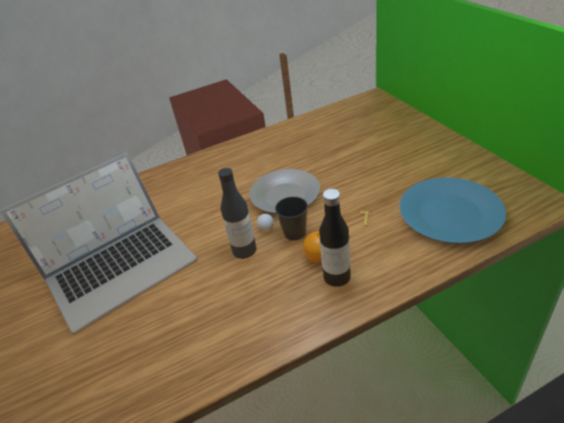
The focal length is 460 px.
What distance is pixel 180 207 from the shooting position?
1261mm

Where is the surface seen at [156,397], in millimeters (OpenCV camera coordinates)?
(-229, 340, 836)

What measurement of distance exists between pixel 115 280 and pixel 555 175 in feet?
3.55

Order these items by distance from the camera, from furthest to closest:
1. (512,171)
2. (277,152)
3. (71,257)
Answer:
(277,152)
(512,171)
(71,257)

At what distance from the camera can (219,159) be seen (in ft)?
4.67

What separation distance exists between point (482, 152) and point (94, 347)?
1099 millimetres

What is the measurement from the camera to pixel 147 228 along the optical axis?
46.78 inches

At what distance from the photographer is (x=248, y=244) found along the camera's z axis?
1057 mm

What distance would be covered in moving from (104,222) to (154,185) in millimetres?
247

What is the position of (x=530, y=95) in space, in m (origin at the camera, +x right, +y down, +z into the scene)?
(0.594, -0.277, 1.095)

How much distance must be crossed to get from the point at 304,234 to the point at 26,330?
2.137 ft

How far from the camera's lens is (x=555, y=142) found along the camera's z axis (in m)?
1.08

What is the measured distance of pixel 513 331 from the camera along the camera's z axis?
1.49 metres

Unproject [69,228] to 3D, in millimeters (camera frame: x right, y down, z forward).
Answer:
(-513, 41, 1103)

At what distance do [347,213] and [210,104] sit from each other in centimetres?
146.4

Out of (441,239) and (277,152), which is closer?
(441,239)

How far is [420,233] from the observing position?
104.3 centimetres

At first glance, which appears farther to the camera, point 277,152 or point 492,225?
point 277,152

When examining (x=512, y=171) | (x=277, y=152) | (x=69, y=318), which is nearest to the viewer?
(x=69, y=318)

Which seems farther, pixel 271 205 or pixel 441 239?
pixel 271 205

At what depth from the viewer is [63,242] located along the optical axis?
110.0cm

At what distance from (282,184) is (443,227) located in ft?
1.46

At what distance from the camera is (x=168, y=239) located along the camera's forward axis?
1.15 metres
